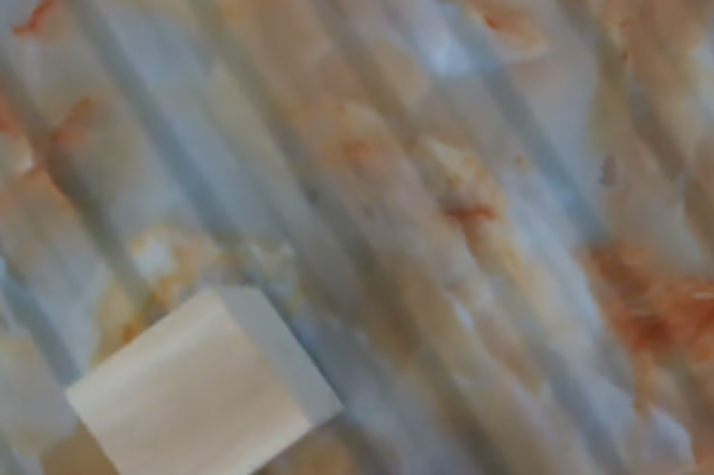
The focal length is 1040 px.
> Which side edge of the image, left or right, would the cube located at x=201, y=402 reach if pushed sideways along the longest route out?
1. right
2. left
1.
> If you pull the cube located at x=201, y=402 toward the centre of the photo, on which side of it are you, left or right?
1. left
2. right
2.
